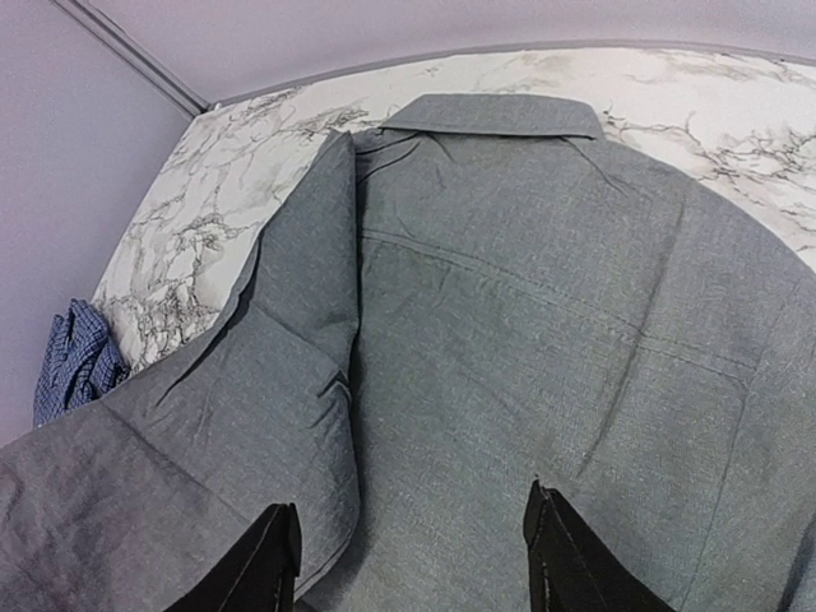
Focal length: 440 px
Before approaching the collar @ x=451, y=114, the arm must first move 3.7 centimeters right and 8.1 centimeters up.
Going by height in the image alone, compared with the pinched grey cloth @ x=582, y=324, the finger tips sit lower.
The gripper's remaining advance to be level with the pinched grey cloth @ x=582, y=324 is 10.0 centimeters.
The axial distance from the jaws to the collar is 24.4 centimeters.
